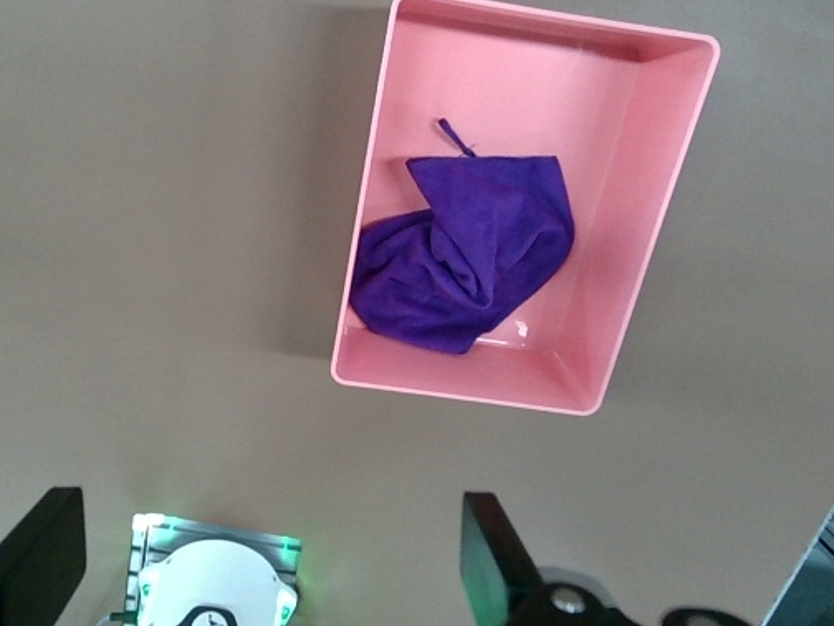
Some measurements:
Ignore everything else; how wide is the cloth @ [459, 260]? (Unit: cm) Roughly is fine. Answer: about 19 cm
